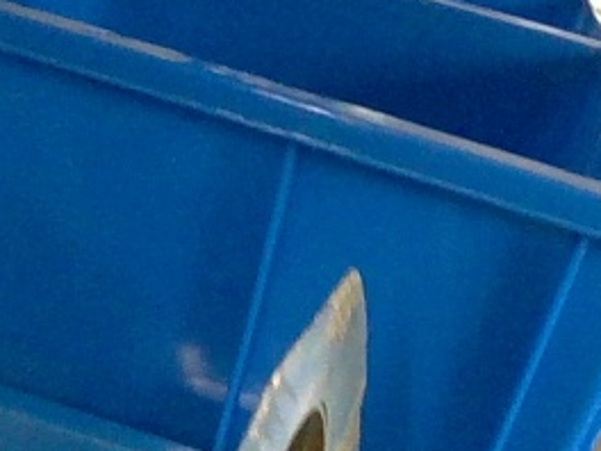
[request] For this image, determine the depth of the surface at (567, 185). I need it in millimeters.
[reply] 288mm
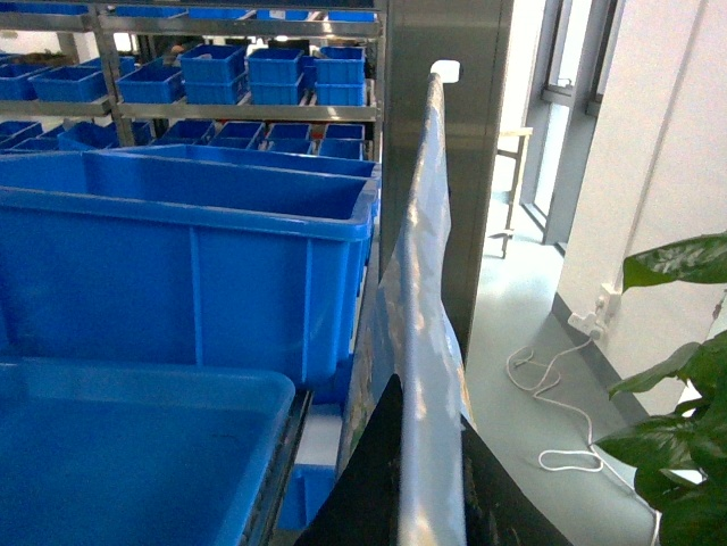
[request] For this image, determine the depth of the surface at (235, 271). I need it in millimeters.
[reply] 389mm
